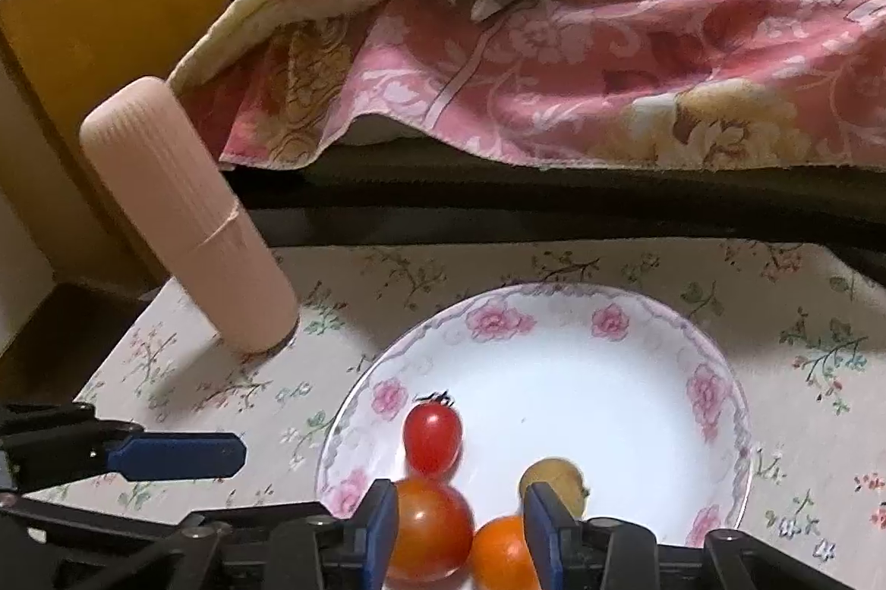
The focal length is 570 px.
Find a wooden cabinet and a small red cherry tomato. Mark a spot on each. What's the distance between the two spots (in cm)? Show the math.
Wooden cabinet: pixel (75, 12), depth ≈ 49.6 cm
Small red cherry tomato: pixel (429, 436), depth ≈ 24.9 cm
Offset across the image ≈ 68.0 cm
Depth offset = 49.6 - 24.9 = 24.7 cm
Total distance = √(offset across the image² + depth offset²) = √(68.0² + 24.7²) = 72.3 cm
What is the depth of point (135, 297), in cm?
76.4
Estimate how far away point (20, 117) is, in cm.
53.1
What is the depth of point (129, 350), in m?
0.412
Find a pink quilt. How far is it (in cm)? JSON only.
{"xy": [681, 28], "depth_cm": 19.7}
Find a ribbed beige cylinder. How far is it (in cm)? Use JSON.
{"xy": [190, 224], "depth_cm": 28.0}
